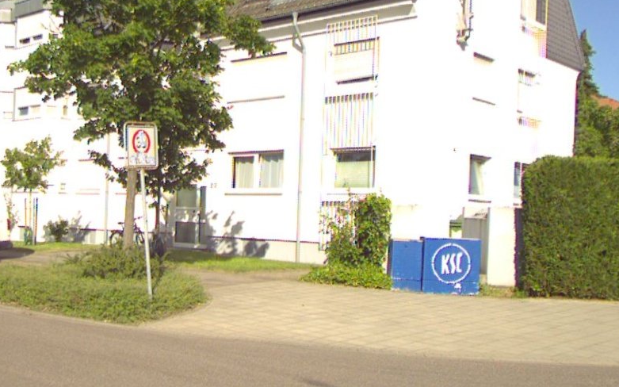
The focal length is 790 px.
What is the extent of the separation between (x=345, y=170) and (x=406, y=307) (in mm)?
9089

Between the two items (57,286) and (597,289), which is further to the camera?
(597,289)

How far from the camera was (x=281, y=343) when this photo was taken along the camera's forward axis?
10067mm

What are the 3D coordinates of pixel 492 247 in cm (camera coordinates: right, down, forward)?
(361, 108, 1722)

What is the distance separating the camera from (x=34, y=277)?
1260 cm

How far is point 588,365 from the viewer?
970 cm

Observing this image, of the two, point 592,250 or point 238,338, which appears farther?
point 592,250

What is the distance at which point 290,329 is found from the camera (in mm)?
11030

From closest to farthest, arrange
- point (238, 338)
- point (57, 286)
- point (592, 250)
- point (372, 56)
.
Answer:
point (238, 338), point (57, 286), point (592, 250), point (372, 56)

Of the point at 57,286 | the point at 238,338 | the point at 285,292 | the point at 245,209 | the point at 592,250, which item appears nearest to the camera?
the point at 238,338

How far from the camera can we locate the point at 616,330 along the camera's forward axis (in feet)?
41.9

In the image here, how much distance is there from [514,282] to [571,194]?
6.74 ft

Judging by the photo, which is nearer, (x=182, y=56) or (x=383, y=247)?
(x=182, y=56)

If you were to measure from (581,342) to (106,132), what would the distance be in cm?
911

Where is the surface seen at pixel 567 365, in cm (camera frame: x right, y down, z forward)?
(276, 185, 949)

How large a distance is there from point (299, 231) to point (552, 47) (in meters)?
10.7

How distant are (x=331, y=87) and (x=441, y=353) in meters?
13.1

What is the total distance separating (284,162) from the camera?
2366cm

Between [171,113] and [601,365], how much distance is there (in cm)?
803

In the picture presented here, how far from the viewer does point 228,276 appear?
16.7 meters

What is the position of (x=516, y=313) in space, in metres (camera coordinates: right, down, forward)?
(3.28, 1.90, 13.87)

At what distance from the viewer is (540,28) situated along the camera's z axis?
27086mm

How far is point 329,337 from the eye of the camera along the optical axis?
35.1ft
